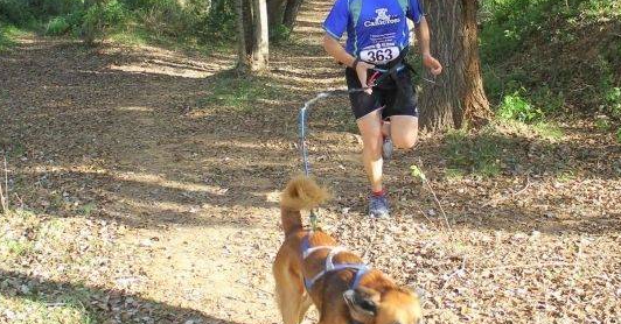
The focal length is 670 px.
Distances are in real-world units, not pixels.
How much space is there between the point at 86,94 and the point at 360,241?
1013 cm

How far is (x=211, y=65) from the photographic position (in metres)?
18.1

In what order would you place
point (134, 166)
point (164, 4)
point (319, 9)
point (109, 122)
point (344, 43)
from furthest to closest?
point (319, 9) → point (164, 4) → point (109, 122) → point (134, 166) → point (344, 43)

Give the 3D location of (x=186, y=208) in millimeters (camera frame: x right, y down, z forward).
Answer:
(-1515, 561, 8208)

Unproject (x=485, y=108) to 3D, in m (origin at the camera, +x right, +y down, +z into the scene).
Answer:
(2.36, -0.72, 9.10)

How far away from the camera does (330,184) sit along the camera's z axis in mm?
8307

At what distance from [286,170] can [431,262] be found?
342 centimetres

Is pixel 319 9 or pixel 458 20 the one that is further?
pixel 319 9

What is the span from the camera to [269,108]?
12601 millimetres

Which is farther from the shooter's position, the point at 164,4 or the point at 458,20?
the point at 164,4

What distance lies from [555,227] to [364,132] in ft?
7.05

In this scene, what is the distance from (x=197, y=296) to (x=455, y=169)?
374 centimetres

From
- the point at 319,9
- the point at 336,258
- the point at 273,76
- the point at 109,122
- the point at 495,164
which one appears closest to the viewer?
the point at 336,258

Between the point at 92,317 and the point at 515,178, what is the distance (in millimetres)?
4907

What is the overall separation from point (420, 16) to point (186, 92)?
905 cm

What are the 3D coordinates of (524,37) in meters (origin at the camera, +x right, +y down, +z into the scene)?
(3.73, -2.16, 11.69)

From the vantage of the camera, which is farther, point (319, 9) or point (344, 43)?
point (319, 9)

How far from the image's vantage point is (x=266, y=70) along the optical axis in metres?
15.7

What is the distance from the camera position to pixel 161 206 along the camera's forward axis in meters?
8.29

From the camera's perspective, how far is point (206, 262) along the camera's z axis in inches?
263

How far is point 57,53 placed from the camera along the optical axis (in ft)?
66.1

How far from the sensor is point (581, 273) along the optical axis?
576 centimetres

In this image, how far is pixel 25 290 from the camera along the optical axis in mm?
6096
